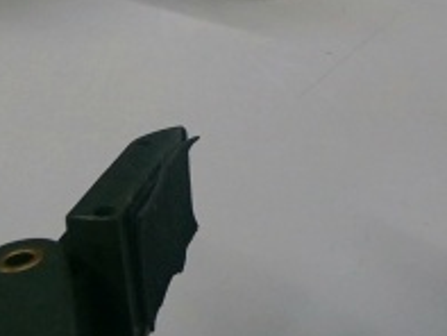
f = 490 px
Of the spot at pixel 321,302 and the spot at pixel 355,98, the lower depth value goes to the spot at pixel 321,302.
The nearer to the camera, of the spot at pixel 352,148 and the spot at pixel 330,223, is the spot at pixel 330,223.
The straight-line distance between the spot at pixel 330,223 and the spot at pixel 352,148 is 4 centimeters.
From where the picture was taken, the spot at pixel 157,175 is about 9 centimeters away.
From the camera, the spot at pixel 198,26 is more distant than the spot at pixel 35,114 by 6 centimeters.
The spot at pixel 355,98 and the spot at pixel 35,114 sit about 16 centimeters from each other.
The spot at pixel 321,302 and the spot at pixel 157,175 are 9 centimeters apart.
